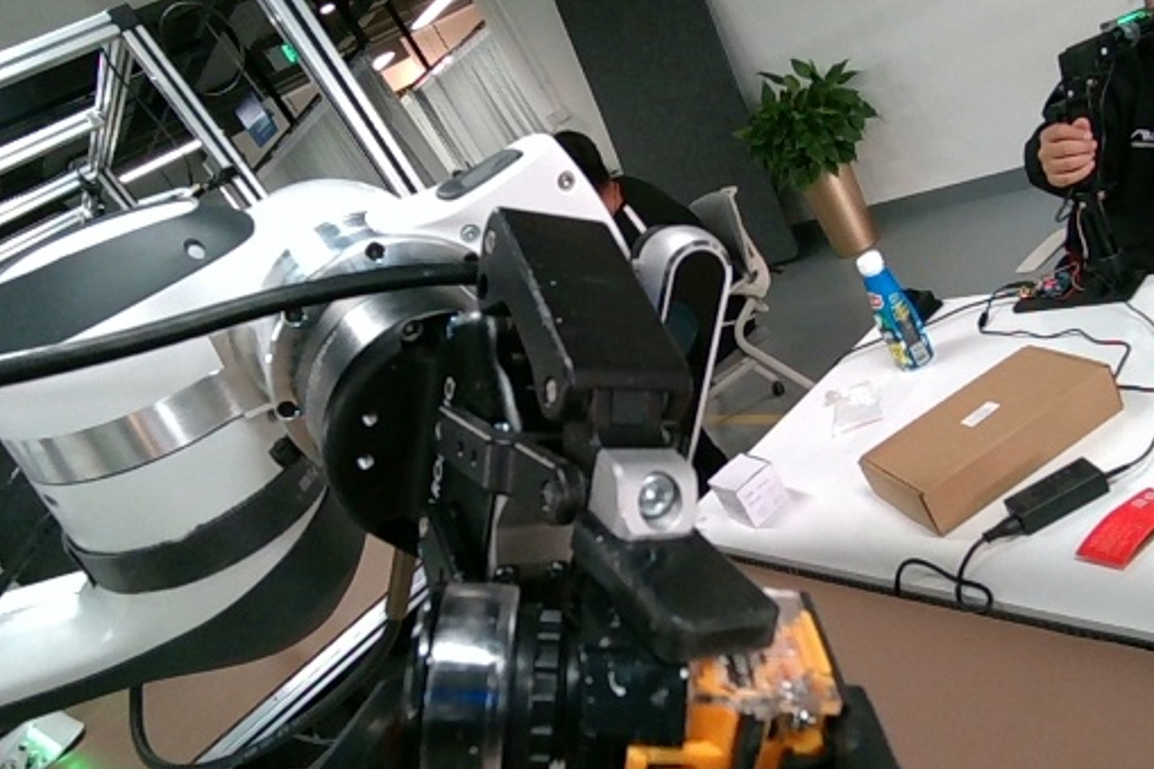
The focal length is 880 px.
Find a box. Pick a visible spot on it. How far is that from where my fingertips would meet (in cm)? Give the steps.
Where the fingertips would meet: pixel (630, 724), depth ≈ 16.4 cm
Box: pixel (1041, 400), depth ≈ 106.6 cm
Forward = object depth − fingertip depth = 106.6 − 16.4 = 90.2 cm
Right of the fingertips ≈ 44.1 cm
Down from the fingertips ≈ -6.6 cm
Straight-line distance = √(forward² + right² + down²) = √(90.2² + 44.1² + (-6.6)²) = 100.6 cm
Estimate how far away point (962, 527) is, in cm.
103.3
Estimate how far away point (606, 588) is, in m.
0.137
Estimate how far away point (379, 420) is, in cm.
21.2
